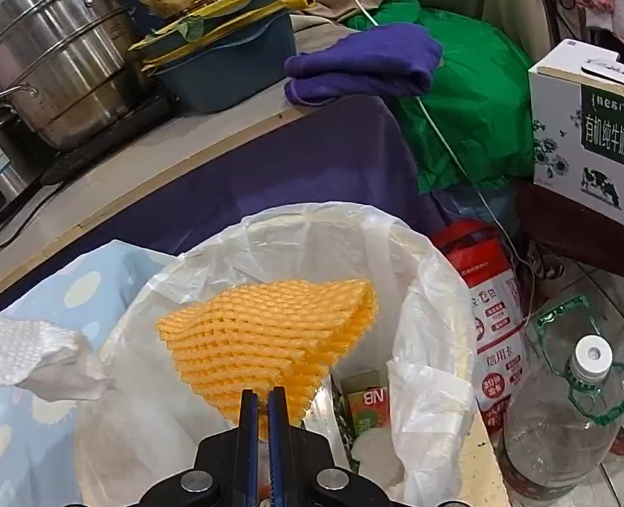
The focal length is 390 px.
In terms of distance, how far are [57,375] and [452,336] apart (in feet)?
0.562

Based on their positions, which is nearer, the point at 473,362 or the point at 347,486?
the point at 347,486

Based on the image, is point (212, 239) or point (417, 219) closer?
point (212, 239)

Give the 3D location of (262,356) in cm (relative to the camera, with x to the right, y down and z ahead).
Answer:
(-1.7, 3.5, 13.1)

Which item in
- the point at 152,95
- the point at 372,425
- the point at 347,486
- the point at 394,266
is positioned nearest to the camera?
the point at 347,486

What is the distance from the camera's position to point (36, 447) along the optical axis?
9.26 inches

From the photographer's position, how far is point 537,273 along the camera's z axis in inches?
35.43

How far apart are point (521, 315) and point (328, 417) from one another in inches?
24.17

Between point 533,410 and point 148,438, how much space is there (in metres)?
0.617

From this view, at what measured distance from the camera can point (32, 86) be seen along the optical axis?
479 mm

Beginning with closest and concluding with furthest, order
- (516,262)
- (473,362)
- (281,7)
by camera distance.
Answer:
(473,362) → (281,7) → (516,262)

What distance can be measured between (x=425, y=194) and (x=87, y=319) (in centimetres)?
55.0

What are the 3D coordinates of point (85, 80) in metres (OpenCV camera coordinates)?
(-0.353, -0.295, 0.525)

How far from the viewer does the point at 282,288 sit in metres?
0.162

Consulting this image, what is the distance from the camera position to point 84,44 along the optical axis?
496 mm

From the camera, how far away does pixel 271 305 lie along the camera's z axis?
0.152 m

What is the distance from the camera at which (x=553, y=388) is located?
539 mm

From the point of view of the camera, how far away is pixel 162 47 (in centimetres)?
43.6

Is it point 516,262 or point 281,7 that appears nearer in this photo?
point 281,7

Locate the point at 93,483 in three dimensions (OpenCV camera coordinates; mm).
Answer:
(-125, 131, 175)

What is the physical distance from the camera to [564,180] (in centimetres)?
56.0

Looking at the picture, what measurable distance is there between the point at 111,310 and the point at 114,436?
150 mm

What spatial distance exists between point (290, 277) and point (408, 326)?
141mm
